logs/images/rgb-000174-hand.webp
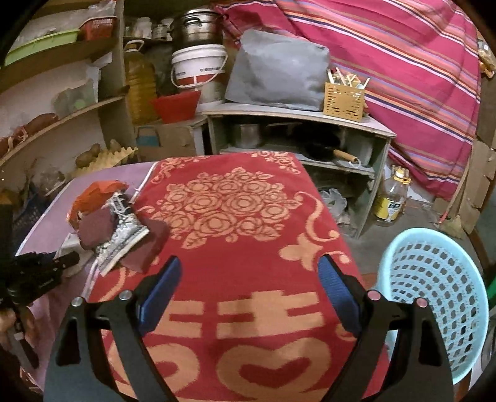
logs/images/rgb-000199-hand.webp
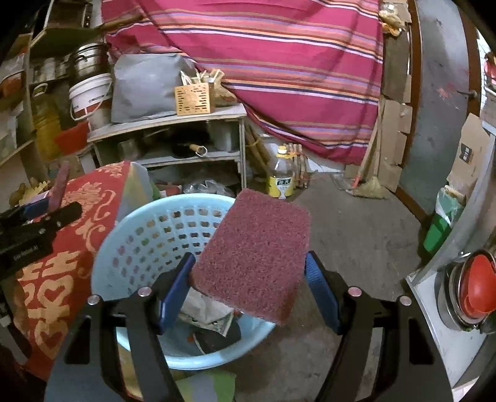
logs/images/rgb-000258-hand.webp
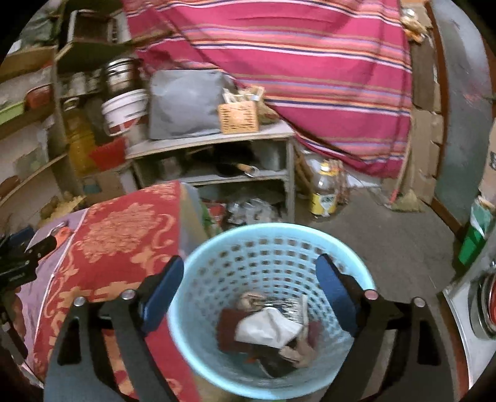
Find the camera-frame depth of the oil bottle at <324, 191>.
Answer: 99.3 cm.
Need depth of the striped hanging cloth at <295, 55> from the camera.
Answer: 79.0 cm.
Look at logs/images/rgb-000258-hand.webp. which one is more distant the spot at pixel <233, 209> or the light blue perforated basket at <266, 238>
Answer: The spot at pixel <233, 209>.
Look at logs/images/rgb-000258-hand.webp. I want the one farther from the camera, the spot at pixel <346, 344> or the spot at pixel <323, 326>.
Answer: The spot at pixel <323, 326>.
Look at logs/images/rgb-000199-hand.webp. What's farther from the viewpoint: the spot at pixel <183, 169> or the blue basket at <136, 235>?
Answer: The spot at pixel <183, 169>.
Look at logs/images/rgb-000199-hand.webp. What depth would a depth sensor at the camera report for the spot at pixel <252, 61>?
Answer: 81.7 cm.
